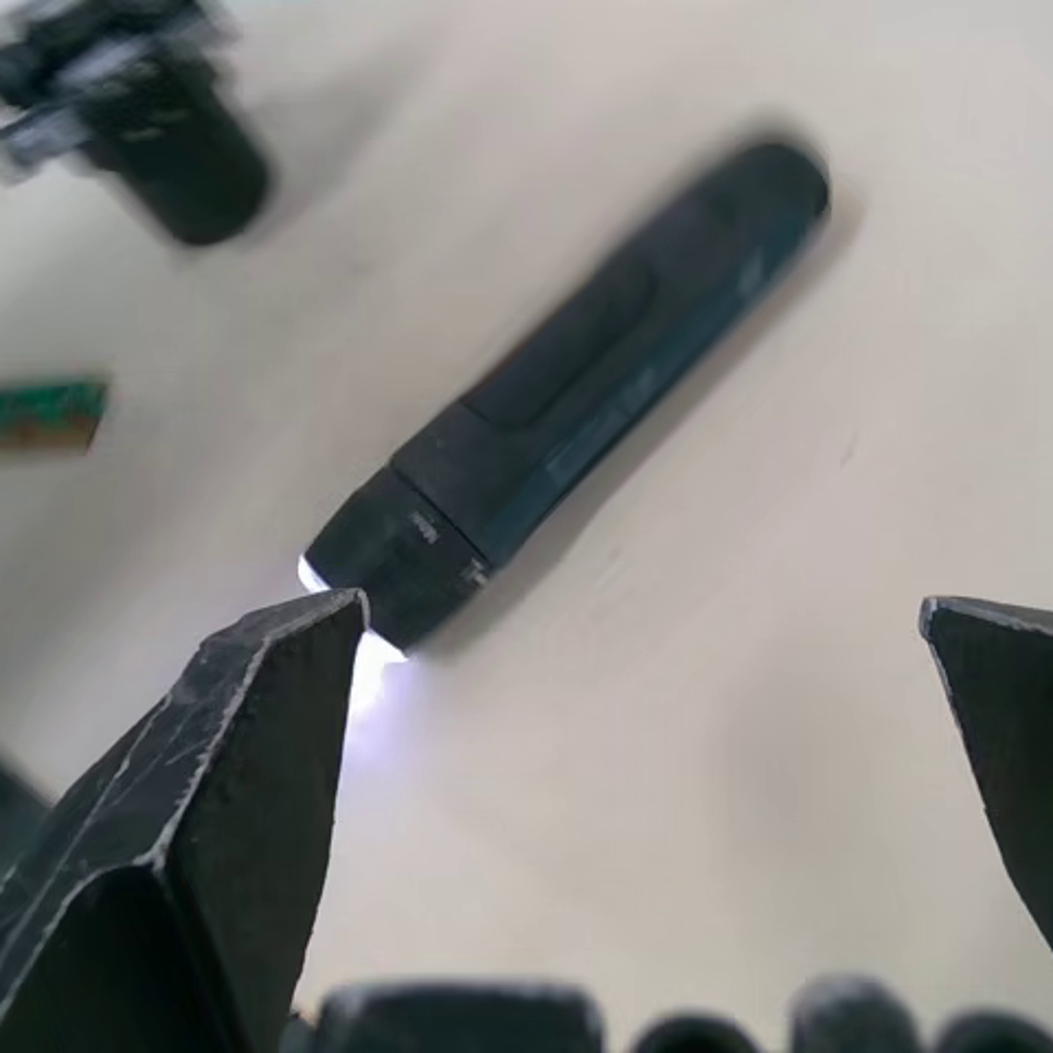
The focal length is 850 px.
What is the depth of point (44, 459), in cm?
25.4
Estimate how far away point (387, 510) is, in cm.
19.7
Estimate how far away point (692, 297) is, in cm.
21.2
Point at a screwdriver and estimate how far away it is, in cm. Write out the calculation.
Position in the image: (571, 395)
Endpoints: (527, 334), (628, 435)
Size in the image = √((628 - 527)² + (435 - 334)²) = 143 px
Actual size ≈ 3.6 cm
Depth = focal length · actual size / size in the image = 850 · 3.6 / 143 = 21.4 cm
